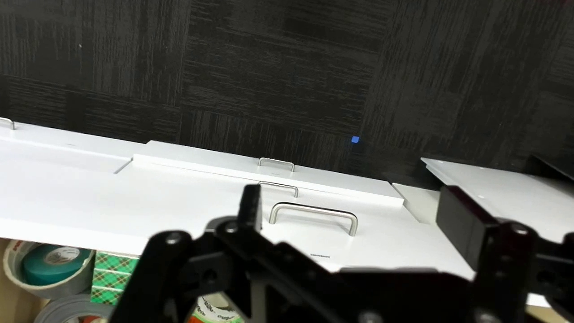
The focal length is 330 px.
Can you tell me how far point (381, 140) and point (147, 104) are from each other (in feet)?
2.738

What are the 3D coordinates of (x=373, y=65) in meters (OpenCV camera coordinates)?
(0.291, -0.330, 1.122)

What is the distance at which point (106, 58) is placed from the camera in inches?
41.66

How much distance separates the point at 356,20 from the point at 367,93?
244 mm

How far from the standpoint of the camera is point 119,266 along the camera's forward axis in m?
0.370

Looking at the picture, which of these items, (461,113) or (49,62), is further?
(461,113)

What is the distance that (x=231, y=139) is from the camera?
1178mm

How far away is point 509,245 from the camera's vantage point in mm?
103

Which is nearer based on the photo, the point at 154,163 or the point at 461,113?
the point at 154,163

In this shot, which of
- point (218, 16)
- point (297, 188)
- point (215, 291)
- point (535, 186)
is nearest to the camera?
point (215, 291)

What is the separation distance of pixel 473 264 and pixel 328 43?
1053mm

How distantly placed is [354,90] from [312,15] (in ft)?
0.935

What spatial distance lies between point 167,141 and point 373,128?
29.20 inches

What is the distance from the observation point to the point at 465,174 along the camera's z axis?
1.138 metres

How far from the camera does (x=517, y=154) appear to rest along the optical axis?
1.256 m

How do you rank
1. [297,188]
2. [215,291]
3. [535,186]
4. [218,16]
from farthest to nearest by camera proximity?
[535,186]
[218,16]
[297,188]
[215,291]

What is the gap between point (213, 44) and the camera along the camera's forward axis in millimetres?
1067

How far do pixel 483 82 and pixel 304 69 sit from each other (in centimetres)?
63.4

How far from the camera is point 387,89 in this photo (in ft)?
3.775

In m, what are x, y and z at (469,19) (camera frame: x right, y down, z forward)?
(0.599, -0.474, 1.088)

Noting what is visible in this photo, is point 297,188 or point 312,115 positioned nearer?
point 297,188

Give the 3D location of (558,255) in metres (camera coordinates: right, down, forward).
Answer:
(0.091, 0.031, 0.111)

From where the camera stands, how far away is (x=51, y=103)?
1092 mm
